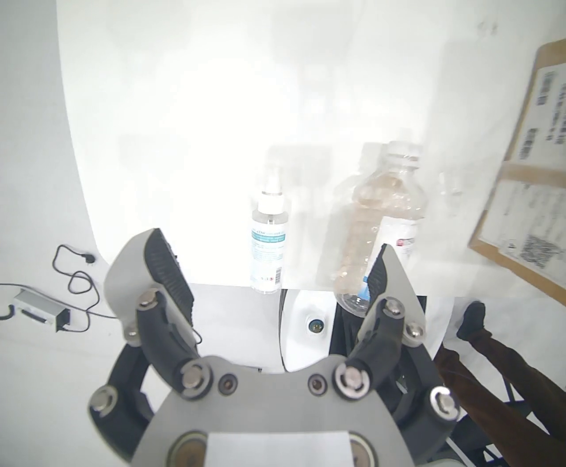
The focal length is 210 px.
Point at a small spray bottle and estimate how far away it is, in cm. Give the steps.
Location: (270, 219)
Edges: (267, 293), (271, 167)
Size in the image = √((271 − 267)² + (293 − 167)²) = 126 px
True size ≈ 14.0 cm
Depth = focal length × true size ÷ size in the image = 210 × 14.0 ÷ 126 = 23.3 cm
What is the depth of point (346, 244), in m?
0.240
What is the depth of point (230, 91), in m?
0.195
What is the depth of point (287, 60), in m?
0.186
